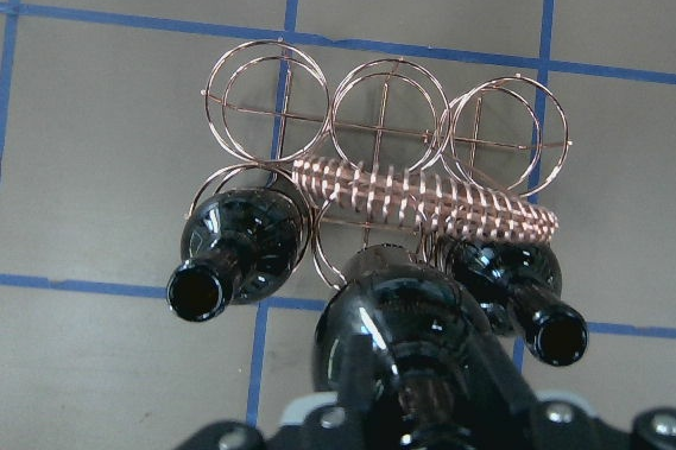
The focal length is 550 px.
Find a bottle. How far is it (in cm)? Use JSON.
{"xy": [244, 241], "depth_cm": 28.9}
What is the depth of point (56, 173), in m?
0.484
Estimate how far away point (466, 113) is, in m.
0.504
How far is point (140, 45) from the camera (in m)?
0.488
